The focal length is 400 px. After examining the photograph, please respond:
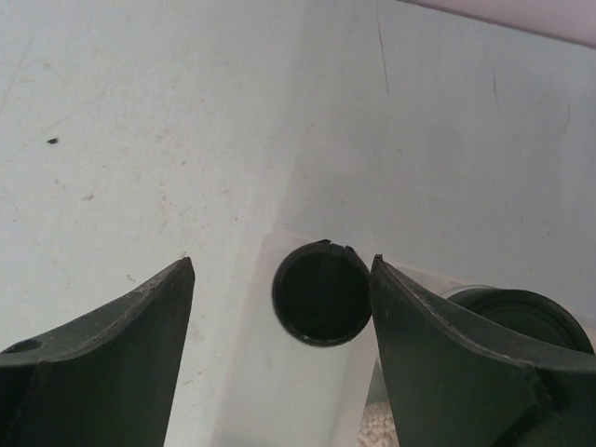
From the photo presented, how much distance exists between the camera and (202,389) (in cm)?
25.3

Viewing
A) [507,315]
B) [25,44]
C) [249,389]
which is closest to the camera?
[507,315]

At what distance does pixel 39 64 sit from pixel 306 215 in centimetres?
21.9

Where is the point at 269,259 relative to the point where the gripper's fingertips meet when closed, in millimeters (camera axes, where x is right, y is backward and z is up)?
(-12, -117, -7)

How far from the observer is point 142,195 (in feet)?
0.880

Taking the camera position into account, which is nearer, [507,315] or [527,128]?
[507,315]

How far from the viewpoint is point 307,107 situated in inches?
11.13

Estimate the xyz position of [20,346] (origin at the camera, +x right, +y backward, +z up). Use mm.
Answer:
(-53, -74, -23)

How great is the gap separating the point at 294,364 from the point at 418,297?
170 millimetres

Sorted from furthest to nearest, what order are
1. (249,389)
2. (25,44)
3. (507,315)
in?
(25,44)
(249,389)
(507,315)

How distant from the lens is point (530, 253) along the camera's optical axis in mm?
275

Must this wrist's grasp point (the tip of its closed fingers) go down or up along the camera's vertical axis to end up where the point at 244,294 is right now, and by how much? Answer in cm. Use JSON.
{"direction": "down", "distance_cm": 3.0}

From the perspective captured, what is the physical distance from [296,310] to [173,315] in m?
0.052

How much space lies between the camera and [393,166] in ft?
0.917

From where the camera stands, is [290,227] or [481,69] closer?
[290,227]

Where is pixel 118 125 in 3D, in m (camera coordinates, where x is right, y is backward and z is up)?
(-0.125, -0.274, 0.068)

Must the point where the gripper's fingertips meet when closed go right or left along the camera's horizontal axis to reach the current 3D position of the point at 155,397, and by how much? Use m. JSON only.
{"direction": "left", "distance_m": 0.031}

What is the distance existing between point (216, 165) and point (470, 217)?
17.7 cm

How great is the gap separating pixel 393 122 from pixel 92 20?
0.753 feet

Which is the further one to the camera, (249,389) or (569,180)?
(569,180)

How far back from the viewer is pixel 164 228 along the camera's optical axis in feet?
0.872

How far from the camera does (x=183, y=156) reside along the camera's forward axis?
0.273 meters

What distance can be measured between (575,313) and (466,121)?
14.8 cm

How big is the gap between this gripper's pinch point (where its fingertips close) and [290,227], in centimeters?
12.2

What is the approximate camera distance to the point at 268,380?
0.255 m

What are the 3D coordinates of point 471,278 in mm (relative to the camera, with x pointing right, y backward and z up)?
(116, -271, -37)

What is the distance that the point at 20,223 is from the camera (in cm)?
26.1
